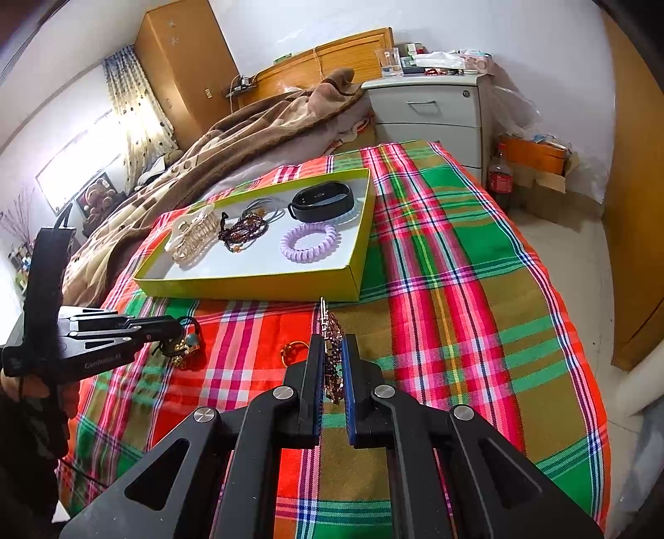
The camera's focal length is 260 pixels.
Is the surface at column 206, row 189 or the surface at column 497, row 457 the nearer one? Use a full sentence. In this photo, of the surface at column 206, row 189 and the surface at column 497, row 457, the one closer to the camera is the surface at column 497, row 457.
I'd like the distance from the camera to the surface at column 358, row 379. No need to be exact. Use a full sentence. The range from the camera to the surface at column 358, row 379 is 9 centimeters.
What's the camera depth reading for the surface at column 413, row 357? No need to be exact. Use a full sentence. From the viewpoint of this photo, the surface at column 413, row 357 is 14 centimeters away.
Please compute the straight-line distance between the surface at column 360, row 436 and the surface at column 497, row 457. No need to be exact. Use a full sentence. The estimated distance from the surface at column 497, row 457 to the surface at column 360, row 436 is 4 centimeters.
Tell me the depth offset from the surface at column 360, row 436 to the surface at column 201, row 284. No need to be exact. Use a full sentence. Along the depth axis, the surface at column 201, row 284 lies beyond the surface at column 360, row 436 by 14 centimeters.
If I'm looking through this camera, how far away is the surface at column 275, row 436? No need to be exact. Use a full sentence. From the look of it, the surface at column 275, row 436 is 6 centimeters from the camera.
